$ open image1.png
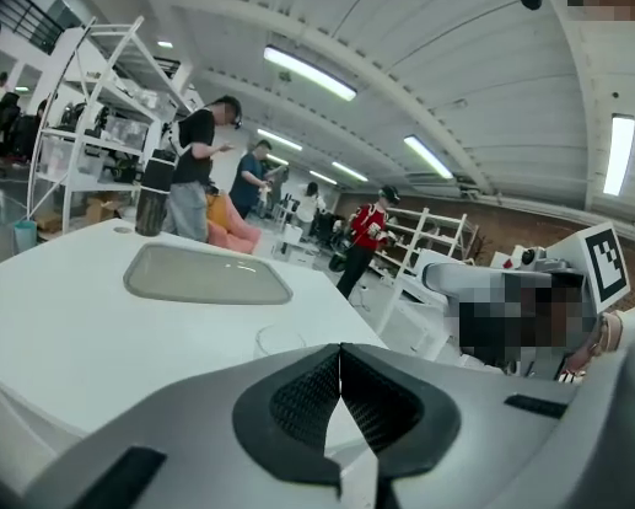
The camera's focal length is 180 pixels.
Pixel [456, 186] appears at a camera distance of 3.2 meters.
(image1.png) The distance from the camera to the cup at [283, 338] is 0.2 meters.
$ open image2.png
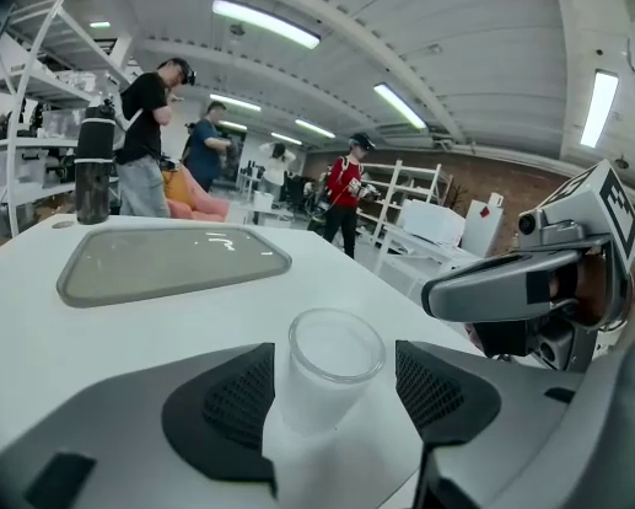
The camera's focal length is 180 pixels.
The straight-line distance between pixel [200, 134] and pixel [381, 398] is 2.9 meters.
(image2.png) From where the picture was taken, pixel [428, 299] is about 0.1 meters away.
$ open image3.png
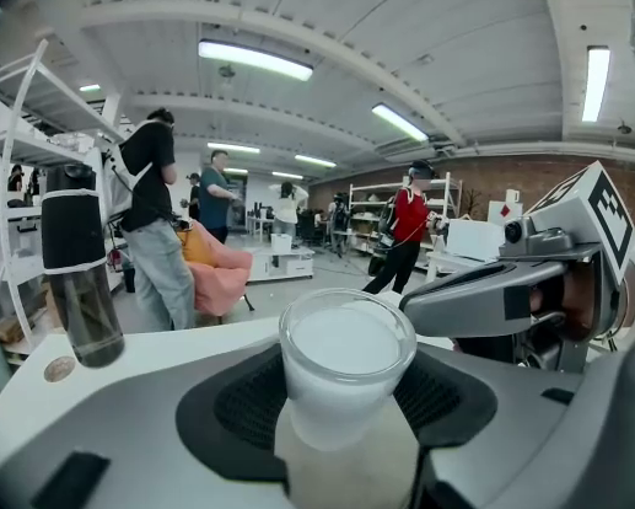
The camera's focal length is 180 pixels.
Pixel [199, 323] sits 1.4 meters from the camera.
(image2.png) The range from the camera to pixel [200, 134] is 1.9 meters.
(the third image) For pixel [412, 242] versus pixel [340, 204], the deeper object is pixel [340, 204].
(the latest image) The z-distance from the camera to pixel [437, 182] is 2.9 meters.
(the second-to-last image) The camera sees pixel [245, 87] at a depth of 3.5 meters.
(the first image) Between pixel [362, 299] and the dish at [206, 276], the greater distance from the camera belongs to pixel [362, 299].
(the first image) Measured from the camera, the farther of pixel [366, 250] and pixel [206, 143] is pixel [366, 250].
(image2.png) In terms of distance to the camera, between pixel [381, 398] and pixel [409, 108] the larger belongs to pixel [409, 108].
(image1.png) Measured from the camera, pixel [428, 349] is 1.9 meters away.
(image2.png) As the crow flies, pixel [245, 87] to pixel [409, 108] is 3.9 meters.
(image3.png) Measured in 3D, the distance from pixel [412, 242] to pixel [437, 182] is 2.4 meters.
